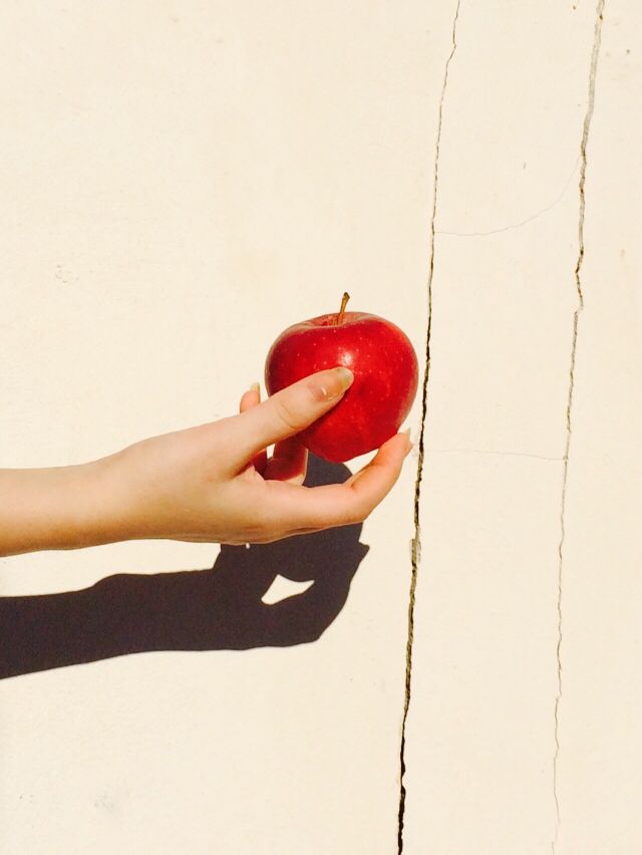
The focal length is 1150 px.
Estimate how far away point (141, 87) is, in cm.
72.5
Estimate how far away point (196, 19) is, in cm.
73.1
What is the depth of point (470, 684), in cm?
70.8
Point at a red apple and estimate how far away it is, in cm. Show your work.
Pixel: (369, 384)
Edges: (313, 318), (385, 439)
Apparent span = √((385 − 313)² + (439 − 318)²) = 141 px
Physical span ≈ 7.2 cm
Distance = focal length × physical span ÷ apparent span = 1150 × 7.2 ÷ 141 = 58.7 cm
